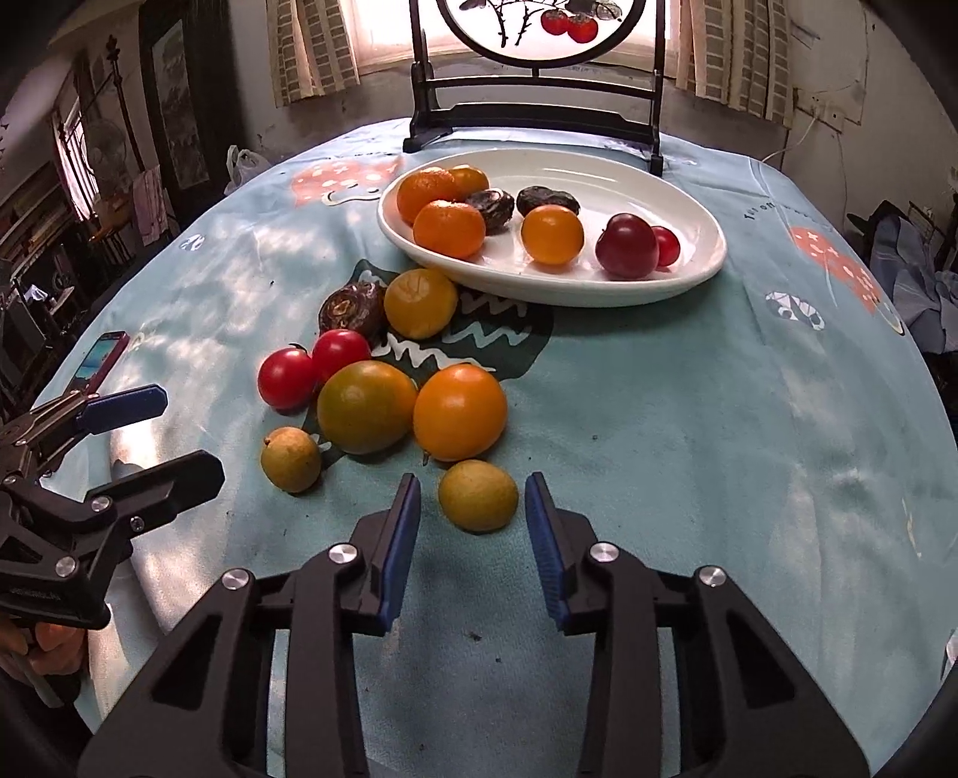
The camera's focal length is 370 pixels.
If a plate must go to the left of both the dark red tomato @ column 337, row 349 and the dark wrinkled fruit @ column 494, row 203 in the image, which one must it go beside, the dark wrinkled fruit @ column 494, row 203 or the dark red tomato @ column 337, row 349?

The dark red tomato.

In a depth map from this camera where larger values mean farther, would the dark wrinkled fruit @ column 494, row 203 have a larger value than the similar yellow fruit @ column 477, row 492?

Yes.

